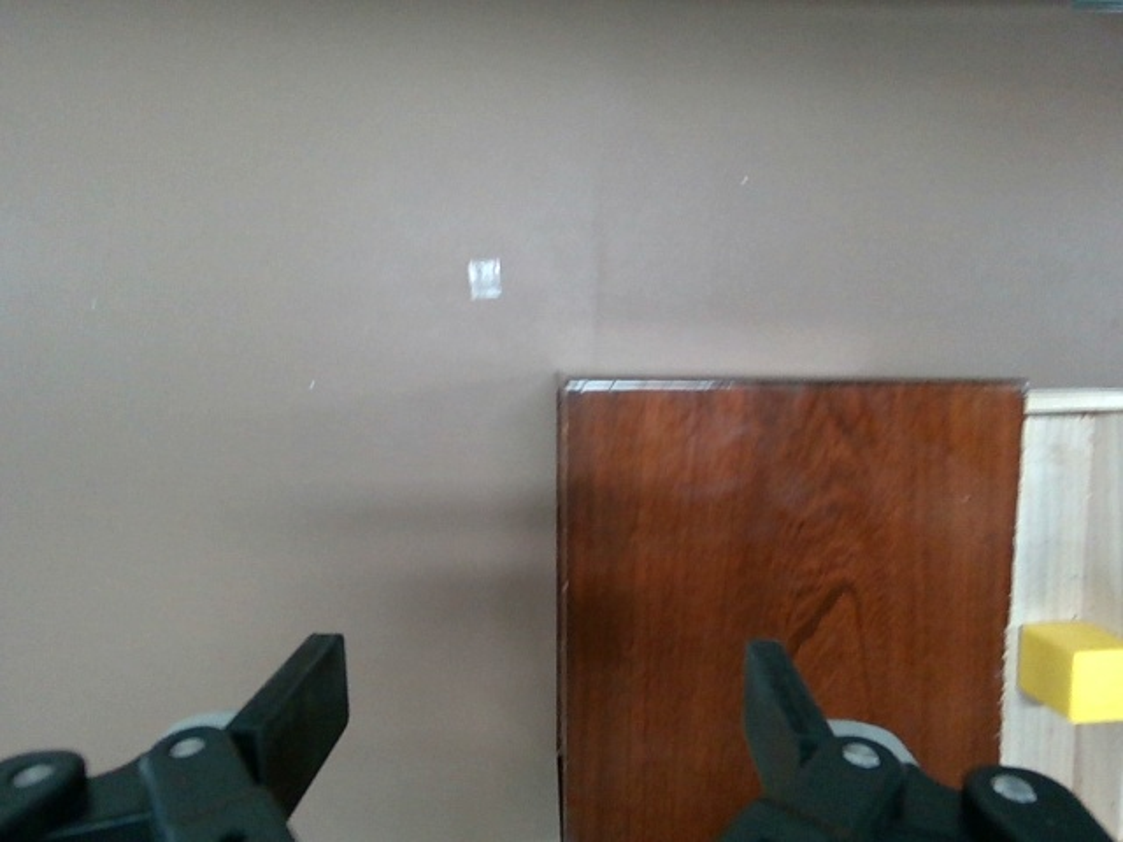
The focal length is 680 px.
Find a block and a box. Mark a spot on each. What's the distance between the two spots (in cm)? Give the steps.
Block: at (1071, 672), depth ≈ 45.3 cm
Box: at (790, 599), depth ≈ 38.0 cm
Difference in the image plane ≈ 22.5 cm
Depth difference = 45.3 - 38.0 = 7.3 cm
Total distance = √(difference in the image plane² + depth difference²) = √(22.5² + 7.3²) = 23.7 cm
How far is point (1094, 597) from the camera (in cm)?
48.7
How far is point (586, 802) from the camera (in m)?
0.386
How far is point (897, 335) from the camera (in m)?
0.581
